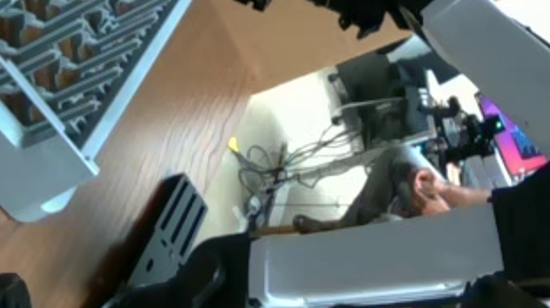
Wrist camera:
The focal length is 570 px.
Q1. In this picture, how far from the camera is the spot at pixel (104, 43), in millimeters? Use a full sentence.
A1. The spot at pixel (104, 43) appears at a camera distance of 619mm.

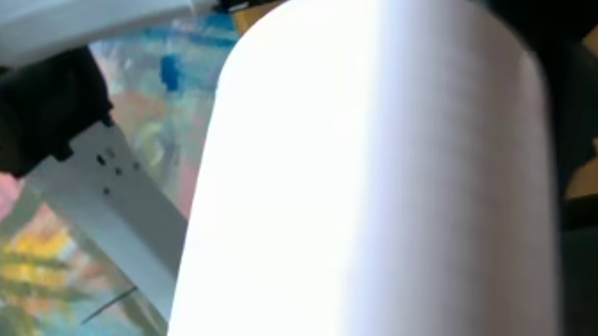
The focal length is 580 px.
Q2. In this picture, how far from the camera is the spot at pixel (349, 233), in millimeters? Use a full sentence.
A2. The spot at pixel (349, 233) appears at a camera distance of 75mm.

